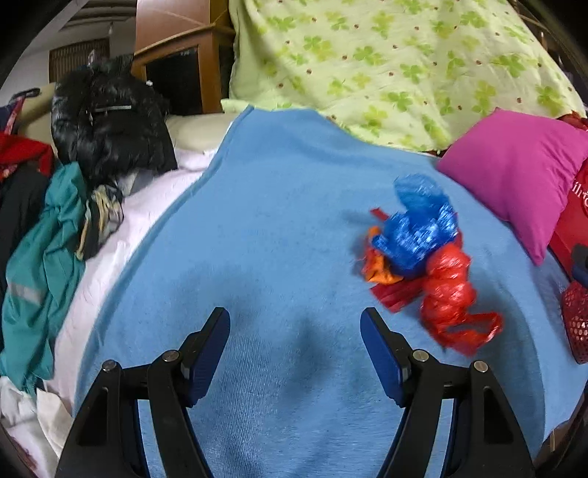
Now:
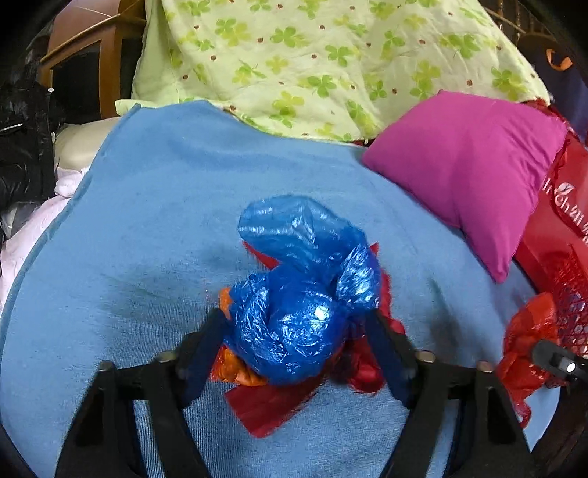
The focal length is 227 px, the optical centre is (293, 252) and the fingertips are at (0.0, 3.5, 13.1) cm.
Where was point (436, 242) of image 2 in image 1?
[491, 229]
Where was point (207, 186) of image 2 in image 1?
[330, 175]
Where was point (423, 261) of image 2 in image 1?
[482, 242]
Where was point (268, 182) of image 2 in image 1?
[374, 176]
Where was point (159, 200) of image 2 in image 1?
[290, 183]
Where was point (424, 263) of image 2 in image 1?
[483, 243]
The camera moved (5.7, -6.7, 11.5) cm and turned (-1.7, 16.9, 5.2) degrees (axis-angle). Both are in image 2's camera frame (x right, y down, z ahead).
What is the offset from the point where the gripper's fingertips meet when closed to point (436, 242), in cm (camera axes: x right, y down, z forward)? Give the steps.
Same point in image 1: (491, 229)
Lens distortion: too large to triangulate
Depth ≈ 27.5 cm
Right of the camera ≈ 20.3 cm
Down from the camera ≈ -1.4 cm
From the fingertips = (right, down, depth) − fingertips = (20.3, -1.4, 27.5) − (0.0, 3.5, 13.1) = (20.3, -4.9, 14.4) cm
Between the fingers? no
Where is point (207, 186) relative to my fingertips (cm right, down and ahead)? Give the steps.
Same point in image 1: (330, 175)
Lens distortion: too large to triangulate
Depth ≈ 29.4 cm
Right of the camera ≈ -12.1 cm
Down from the camera ≈ -9.2 cm
From the fingertips = (right, down, depth) − fingertips = (-12.1, -9.2, 29.4) − (0.0, 3.5, 13.1) = (-12.1, -12.7, 16.3) cm
Between the fingers? no
